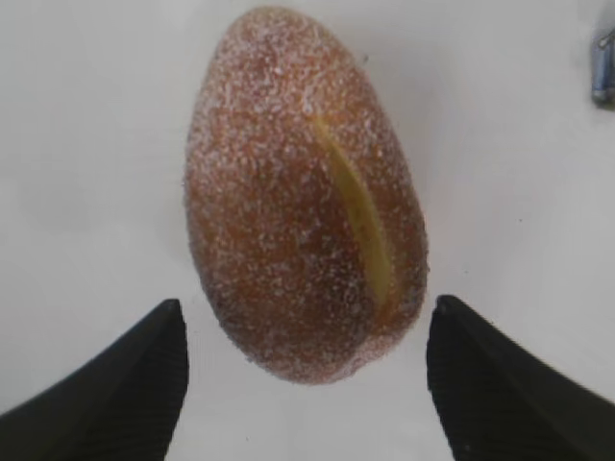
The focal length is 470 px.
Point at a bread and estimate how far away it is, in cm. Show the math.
Pixel: (306, 225)
Opposite edges: (188, 226), (405, 162)
Apparent span = √((405 − 188)² + (226 − 162)²) = 226 px
Actual span ≈ 5.6 cm
Distance from the camera = focal length × actual span ÷ apparent span = 470 × 5.6 ÷ 226 = 11.6 cm
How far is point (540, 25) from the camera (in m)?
0.147
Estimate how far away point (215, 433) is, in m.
0.207
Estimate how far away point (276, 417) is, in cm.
20.3
